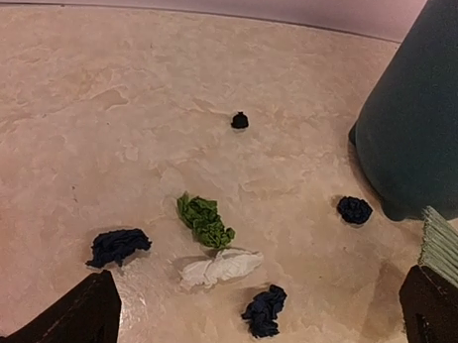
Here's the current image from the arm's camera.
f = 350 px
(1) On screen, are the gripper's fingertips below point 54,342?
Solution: no
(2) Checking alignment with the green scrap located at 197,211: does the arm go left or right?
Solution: left
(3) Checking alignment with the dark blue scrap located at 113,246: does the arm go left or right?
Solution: left
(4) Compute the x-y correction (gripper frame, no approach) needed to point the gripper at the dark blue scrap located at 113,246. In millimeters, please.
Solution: 115 millimeters left, 118 millimeters down
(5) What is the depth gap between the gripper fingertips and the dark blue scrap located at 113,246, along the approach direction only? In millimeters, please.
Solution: 124 millimeters
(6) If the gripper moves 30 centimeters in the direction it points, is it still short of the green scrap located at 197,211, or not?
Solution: no
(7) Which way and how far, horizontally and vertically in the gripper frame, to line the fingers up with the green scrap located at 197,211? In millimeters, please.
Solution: 54 millimeters left, 129 millimeters down
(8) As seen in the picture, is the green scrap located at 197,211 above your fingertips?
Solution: yes
